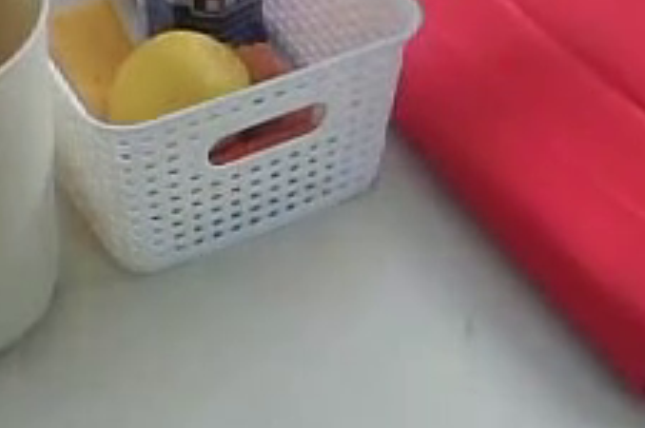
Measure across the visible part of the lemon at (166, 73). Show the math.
Actual size: about 5.4 cm
Endpoints: (110, 93), (231, 51)
Size in pixels = sqrt((231 - 110)^2 + (93 - 51)^2) = 128 px
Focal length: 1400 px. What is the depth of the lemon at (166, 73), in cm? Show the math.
Distance from the camera = focal length * actual size / size in pixels = 1400 * 5.4 / 128 = 59.1 cm
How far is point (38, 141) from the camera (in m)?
0.491
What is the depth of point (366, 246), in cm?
58.9
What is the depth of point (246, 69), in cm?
63.7
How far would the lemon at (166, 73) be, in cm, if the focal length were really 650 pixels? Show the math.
Distance from the camera = focal length * actual size / size in pixels = 650 * 5.4 / 128 = 27.4 cm
